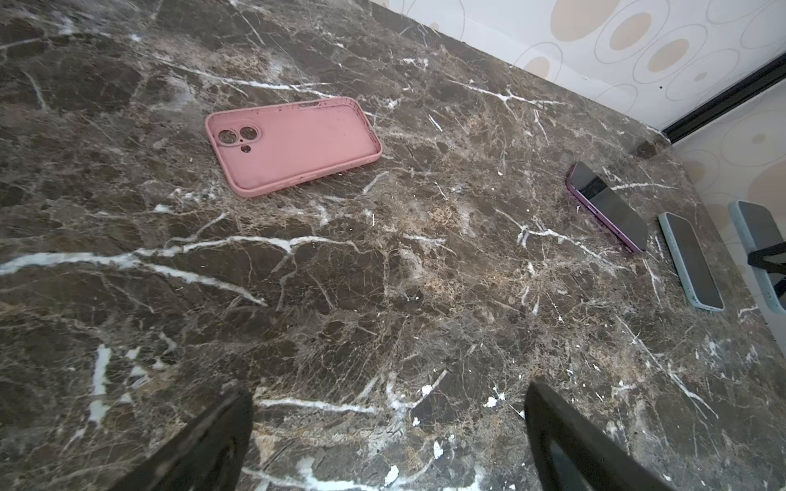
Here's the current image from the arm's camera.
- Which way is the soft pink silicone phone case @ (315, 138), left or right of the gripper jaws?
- left
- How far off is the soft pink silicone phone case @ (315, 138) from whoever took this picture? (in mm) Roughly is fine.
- 269 mm
